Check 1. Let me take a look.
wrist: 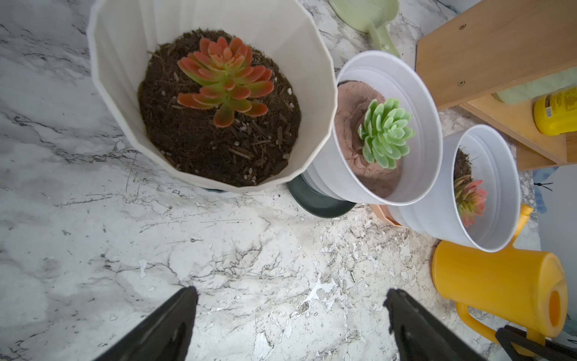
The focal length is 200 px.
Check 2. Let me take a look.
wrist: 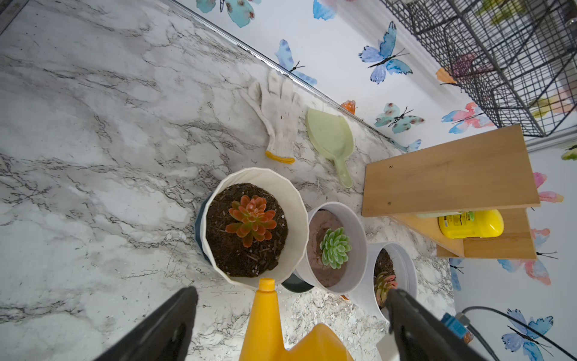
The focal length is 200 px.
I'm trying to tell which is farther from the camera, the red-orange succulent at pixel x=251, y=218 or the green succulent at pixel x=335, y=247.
green succulent
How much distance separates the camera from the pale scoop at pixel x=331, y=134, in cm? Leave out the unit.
53.4
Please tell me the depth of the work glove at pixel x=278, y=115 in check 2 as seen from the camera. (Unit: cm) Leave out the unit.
45.2
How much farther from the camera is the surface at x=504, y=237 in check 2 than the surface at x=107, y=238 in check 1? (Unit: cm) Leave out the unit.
37.5
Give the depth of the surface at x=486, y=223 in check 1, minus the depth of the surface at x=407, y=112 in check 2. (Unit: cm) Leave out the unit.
-36.5
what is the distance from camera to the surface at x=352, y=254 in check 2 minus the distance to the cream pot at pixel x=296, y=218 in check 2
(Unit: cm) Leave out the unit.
6.1
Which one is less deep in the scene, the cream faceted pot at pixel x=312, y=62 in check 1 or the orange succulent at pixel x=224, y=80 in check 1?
orange succulent
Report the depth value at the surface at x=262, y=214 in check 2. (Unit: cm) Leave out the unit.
26.4
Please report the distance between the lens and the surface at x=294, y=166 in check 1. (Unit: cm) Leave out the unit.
14.5
